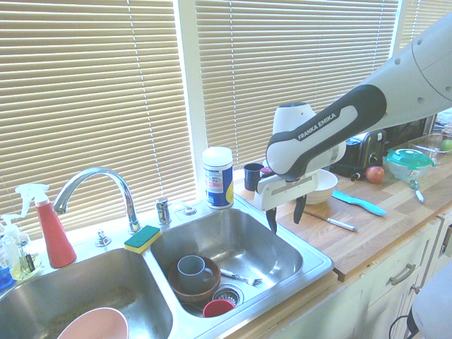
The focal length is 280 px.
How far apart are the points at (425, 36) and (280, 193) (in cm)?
43.2
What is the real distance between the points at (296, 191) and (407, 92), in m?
0.395
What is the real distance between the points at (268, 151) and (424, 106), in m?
0.266
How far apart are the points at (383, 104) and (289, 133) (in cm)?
16.8
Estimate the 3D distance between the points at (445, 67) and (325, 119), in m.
0.161
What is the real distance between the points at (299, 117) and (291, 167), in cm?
14.4
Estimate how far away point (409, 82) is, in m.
0.379
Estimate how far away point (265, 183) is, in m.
0.678
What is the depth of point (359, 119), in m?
0.417
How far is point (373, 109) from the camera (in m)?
0.401
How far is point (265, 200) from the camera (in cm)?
68.9
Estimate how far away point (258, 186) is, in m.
0.679
